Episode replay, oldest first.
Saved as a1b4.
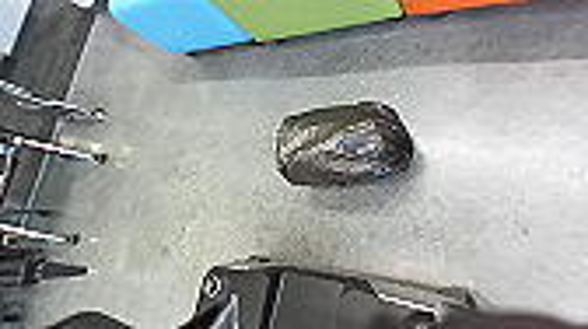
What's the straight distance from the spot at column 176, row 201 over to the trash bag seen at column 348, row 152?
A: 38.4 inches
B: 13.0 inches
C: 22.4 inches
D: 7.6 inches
A
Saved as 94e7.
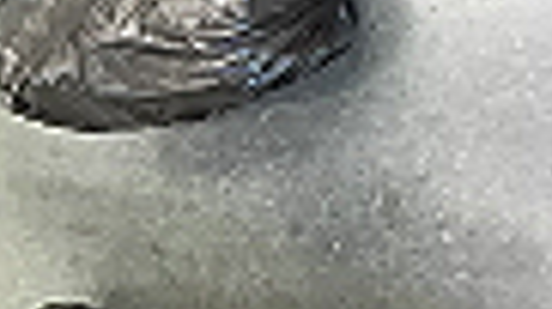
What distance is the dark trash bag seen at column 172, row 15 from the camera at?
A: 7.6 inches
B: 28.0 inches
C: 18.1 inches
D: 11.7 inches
C
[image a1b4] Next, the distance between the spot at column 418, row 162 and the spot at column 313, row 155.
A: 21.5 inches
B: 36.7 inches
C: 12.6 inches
C
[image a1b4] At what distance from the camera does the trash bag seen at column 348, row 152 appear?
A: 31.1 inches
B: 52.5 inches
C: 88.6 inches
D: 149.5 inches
A
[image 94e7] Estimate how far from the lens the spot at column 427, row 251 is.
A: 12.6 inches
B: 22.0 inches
B
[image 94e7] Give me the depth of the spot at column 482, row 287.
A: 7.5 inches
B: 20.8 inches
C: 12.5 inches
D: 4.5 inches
B
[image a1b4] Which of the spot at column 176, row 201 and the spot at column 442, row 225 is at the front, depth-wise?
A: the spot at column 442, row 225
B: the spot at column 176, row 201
A
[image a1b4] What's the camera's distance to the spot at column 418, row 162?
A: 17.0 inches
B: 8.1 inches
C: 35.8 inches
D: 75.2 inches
C
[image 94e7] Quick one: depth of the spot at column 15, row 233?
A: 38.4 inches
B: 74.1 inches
A
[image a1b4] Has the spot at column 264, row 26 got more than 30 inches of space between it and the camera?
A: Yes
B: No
A
